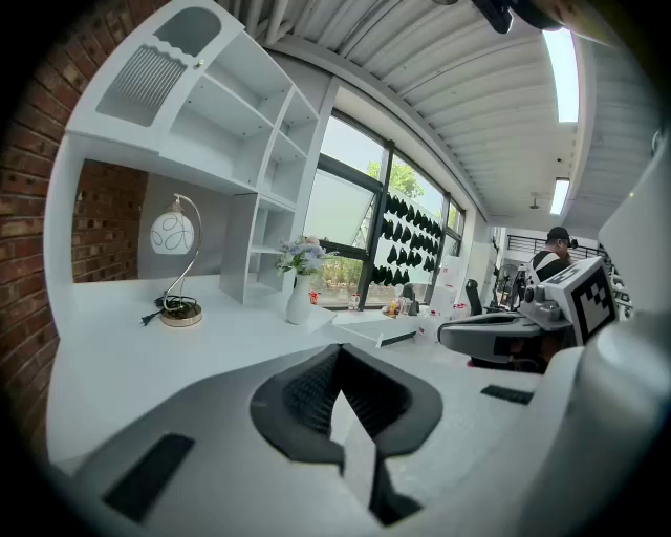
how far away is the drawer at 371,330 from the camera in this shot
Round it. 171 cm
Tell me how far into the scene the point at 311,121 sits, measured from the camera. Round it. 82 cm
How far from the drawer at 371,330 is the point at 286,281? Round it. 114 cm
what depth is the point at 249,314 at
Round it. 60 cm
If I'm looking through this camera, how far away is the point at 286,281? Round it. 114 cm
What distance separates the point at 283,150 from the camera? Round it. 77 cm
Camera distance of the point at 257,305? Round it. 69 cm
